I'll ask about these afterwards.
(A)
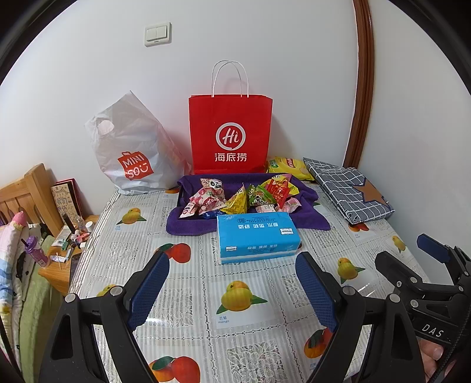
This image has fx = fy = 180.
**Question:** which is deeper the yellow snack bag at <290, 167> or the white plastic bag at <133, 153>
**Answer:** yellow snack bag

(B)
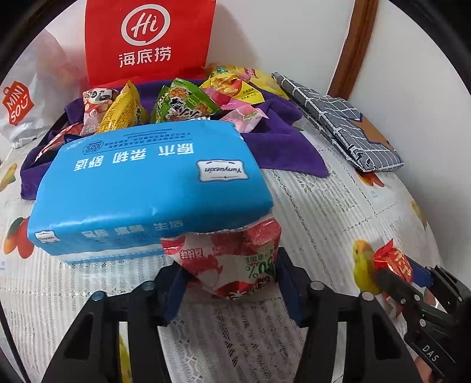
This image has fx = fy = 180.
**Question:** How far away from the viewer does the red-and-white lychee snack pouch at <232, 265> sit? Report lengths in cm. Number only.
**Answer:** 8.8

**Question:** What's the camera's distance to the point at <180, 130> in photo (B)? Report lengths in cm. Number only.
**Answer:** 11.0

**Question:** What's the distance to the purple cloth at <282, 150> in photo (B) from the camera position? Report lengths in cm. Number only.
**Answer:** 18.2

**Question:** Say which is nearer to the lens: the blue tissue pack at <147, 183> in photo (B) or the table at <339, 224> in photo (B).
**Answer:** blue tissue pack

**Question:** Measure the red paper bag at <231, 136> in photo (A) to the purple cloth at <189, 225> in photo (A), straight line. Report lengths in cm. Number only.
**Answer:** 27.6

